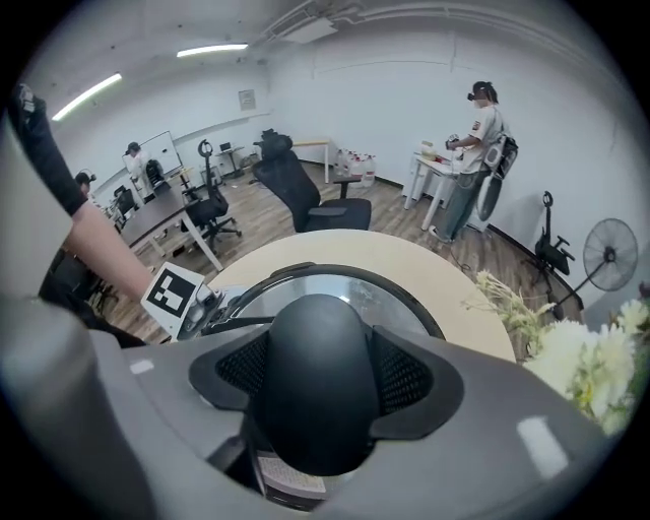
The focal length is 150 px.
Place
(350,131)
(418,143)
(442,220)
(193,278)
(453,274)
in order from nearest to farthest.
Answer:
(193,278) < (453,274) < (442,220) < (418,143) < (350,131)

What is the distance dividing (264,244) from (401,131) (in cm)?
271.0

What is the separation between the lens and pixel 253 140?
3.739m

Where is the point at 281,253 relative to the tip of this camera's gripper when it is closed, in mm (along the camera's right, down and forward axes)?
(-138, -56, 416)

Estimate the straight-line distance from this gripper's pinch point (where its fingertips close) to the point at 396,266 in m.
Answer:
0.436

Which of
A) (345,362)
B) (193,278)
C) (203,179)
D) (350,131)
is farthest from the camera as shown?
(203,179)

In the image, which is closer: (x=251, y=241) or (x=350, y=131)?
(x=251, y=241)

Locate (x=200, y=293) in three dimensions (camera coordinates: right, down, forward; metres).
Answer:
(-0.172, 0.054, 0.177)

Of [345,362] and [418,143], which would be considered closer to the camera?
[345,362]

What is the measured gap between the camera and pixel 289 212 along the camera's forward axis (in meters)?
2.136

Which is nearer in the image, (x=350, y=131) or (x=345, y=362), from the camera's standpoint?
(x=345, y=362)

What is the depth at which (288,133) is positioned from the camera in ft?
11.912

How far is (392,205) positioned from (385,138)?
1.279 meters

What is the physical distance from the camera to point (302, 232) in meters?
1.226

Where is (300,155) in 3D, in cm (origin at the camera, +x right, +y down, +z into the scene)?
(-66.0, -279.9, 390.0)

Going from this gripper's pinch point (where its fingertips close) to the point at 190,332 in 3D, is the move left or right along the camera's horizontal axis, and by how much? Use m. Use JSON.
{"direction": "left", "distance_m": 0.177}

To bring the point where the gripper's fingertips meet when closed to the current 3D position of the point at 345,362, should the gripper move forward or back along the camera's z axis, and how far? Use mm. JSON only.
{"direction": "back", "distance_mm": 37}

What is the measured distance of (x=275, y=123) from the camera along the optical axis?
3681 mm

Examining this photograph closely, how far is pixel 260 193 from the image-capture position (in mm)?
2697

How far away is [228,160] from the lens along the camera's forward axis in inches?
138.54

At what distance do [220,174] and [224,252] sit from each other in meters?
3.423

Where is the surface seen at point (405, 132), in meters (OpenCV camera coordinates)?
(1.317, -1.949, 1.892)

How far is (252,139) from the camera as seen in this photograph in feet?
12.128

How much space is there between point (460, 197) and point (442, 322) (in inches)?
60.31

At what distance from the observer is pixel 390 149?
2.250 m

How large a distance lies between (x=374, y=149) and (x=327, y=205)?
82.96 inches

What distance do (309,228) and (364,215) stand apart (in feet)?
1.443
